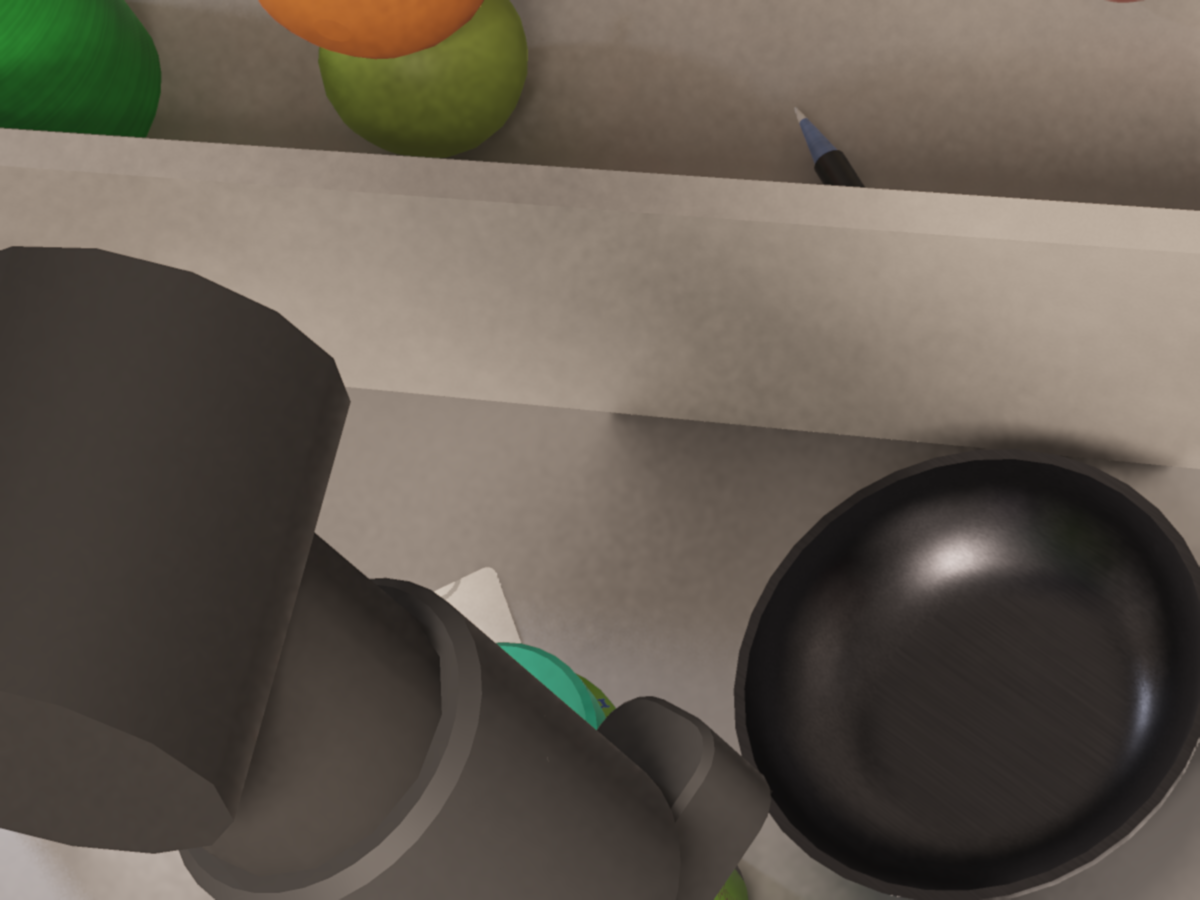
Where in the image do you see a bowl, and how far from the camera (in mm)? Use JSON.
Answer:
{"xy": [974, 676], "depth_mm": 1074}

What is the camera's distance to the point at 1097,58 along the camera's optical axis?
1157 mm

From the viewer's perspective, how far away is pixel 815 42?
1193mm

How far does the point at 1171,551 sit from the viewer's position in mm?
1045

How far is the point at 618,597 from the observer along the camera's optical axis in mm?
1128

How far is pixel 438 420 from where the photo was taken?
1177 mm

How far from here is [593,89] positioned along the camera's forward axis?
1213mm

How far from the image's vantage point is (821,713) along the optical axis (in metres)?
1.077

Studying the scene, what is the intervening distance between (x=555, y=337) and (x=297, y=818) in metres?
0.426

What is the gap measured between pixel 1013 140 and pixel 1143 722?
0.636 ft

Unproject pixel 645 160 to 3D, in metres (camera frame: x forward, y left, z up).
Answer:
(1.194, -0.014, 0.087)

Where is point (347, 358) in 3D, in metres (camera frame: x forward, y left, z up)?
(1.175, 0.075, 0.027)

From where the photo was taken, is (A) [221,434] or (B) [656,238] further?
(B) [656,238]

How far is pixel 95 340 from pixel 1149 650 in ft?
1.501

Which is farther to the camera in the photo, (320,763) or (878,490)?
(878,490)

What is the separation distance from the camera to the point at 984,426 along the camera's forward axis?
3.605 feet

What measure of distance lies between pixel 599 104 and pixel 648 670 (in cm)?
19.3

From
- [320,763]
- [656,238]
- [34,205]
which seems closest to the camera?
[320,763]
